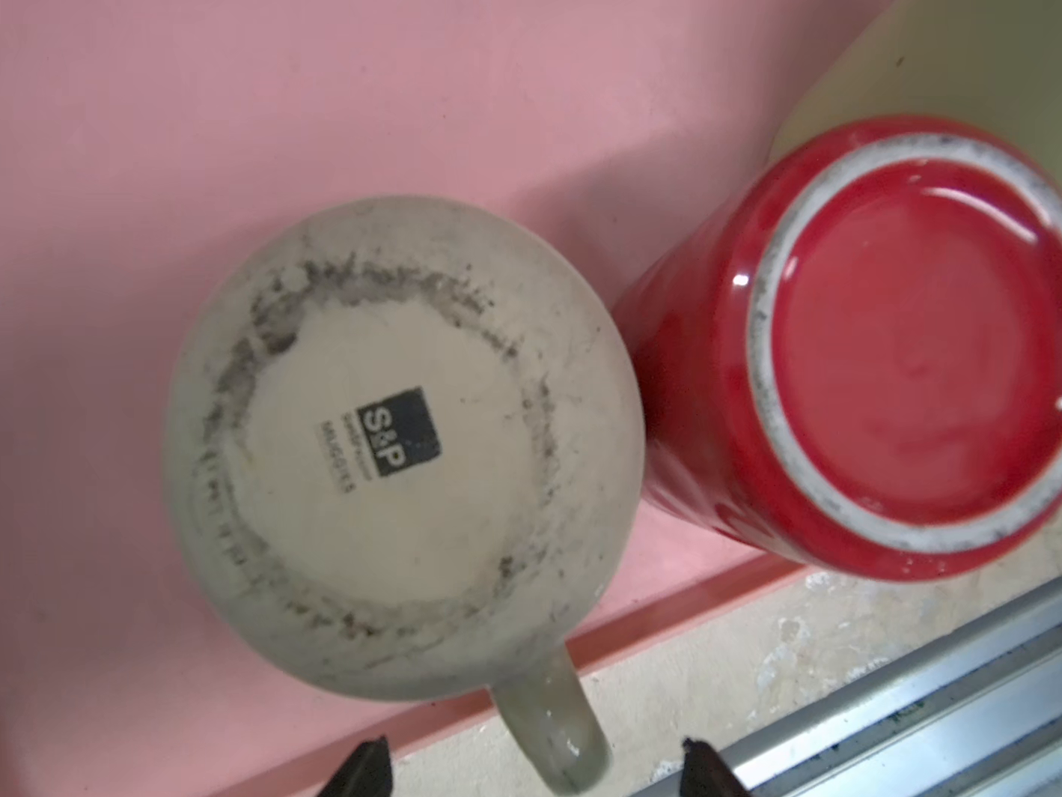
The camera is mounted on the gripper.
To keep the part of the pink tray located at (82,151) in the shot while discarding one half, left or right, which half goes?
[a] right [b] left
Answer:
a
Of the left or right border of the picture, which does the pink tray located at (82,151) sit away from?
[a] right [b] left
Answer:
a
